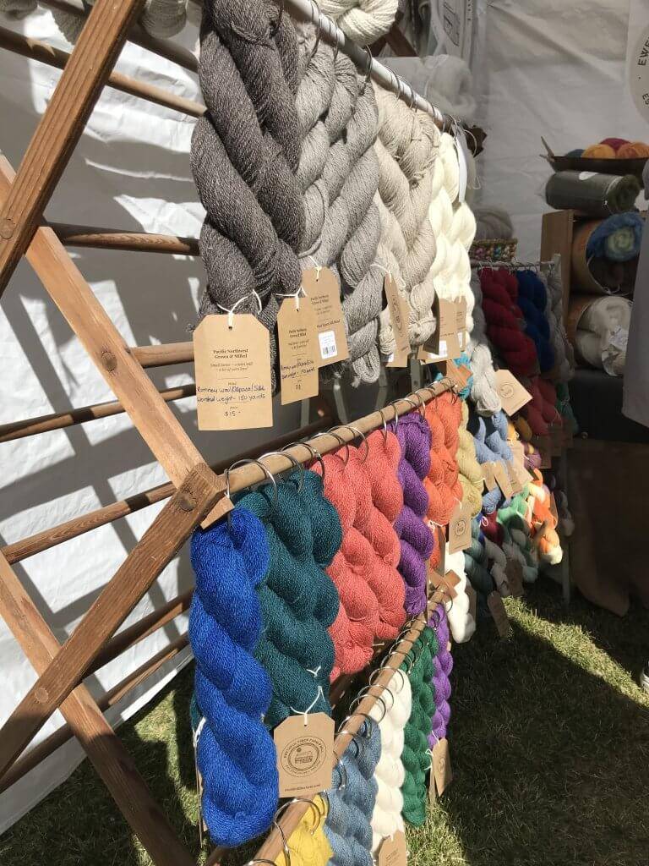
How far into the scene is the white yarn skein at (390, 759), counting from the camera? 1198 mm.
Camera distance of the green yarn skein at (296, 593)? 898 mm.
If you stretched a string from the green yarn skein at (296, 593) straight to the purple yarn skein at (412, 509), how long would it be? 318 mm.
